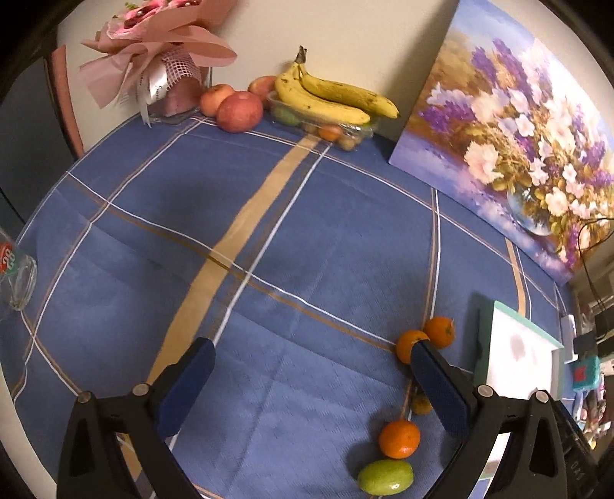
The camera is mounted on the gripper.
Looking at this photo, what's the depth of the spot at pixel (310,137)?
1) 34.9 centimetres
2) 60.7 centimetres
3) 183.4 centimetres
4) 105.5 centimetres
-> 1)
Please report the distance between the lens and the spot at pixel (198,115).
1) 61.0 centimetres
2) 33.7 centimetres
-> 2)
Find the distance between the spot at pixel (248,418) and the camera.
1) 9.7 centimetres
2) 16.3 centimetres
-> 2)
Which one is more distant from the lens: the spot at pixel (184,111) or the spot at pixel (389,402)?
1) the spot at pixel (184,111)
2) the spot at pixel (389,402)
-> 1)
